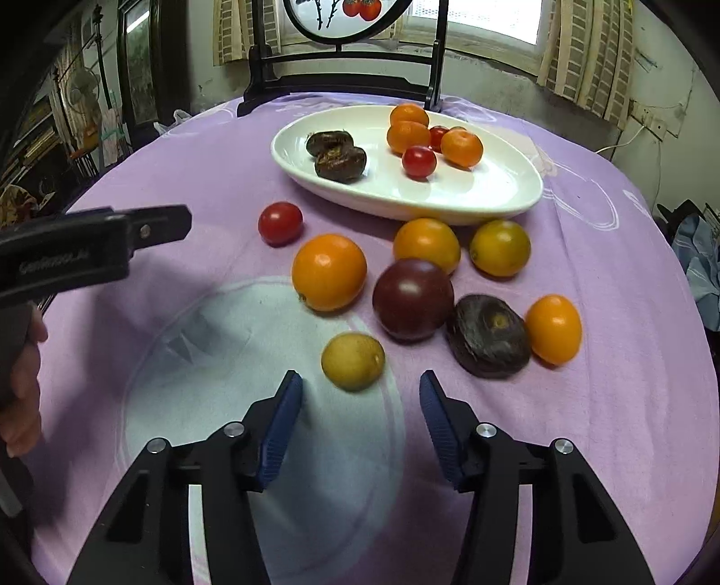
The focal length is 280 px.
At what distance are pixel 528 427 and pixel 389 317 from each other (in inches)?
3.61

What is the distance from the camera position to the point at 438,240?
0.142m

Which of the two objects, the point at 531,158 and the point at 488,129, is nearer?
the point at 531,158

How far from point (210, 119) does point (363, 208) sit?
1.488 feet

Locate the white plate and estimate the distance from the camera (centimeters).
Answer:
(495, 198), 21.2 centimeters

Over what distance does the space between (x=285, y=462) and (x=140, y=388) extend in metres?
0.095

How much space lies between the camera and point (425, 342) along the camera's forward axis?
13.9cm

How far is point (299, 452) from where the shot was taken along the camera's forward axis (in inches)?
4.21

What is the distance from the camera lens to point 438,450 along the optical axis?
8.6 cm

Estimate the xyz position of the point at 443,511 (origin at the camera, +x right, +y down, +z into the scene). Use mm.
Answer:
(35, 88, 91)

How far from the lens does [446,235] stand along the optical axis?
144 millimetres

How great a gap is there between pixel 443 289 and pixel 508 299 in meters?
0.067

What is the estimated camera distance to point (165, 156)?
0.287m

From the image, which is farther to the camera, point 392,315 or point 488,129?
point 488,129

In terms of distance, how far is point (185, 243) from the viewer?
7.14 inches

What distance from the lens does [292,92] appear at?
1.338ft

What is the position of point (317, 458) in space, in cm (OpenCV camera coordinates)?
(-1.9, 6.5, 10.5)

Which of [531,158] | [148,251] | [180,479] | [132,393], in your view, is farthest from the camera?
[531,158]
